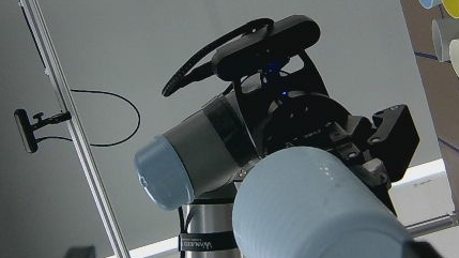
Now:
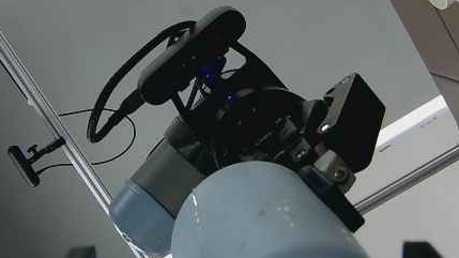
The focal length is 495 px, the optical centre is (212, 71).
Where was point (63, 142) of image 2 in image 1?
[69, 117]
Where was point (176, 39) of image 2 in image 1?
moved
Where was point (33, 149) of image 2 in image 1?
[38, 116]
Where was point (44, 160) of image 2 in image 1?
[46, 129]
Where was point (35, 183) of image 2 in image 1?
[33, 150]
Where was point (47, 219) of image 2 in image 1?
[30, 184]
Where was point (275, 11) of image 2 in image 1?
hidden
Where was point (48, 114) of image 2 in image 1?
[61, 86]
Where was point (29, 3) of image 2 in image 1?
out of view
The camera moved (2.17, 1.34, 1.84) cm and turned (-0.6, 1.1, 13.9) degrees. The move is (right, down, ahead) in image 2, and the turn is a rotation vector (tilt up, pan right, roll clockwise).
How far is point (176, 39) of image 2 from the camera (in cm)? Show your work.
Match in image 1: it moved, so can't triangulate
Depth by eye ≈ 33.3 cm
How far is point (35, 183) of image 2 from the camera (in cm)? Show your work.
Match in image 1: (33, 150)
Lens distortion: small
Corrected for the turn = (33, 150) rotated by (0.6, -1.1, -13.9) degrees = (46, 187)
Shift in x = 46 − 35 = 11 px
Pixels from centre = 46 − 212 = -166 px
Depth = (focal length × move right − pixels from centre × move ahead) / shift = (495 × 2.17 − (-166) × 1.84) / 11 = (1074.15 − (-305.44)) / 11 = 1379.59 / 11 = 125.4 cm
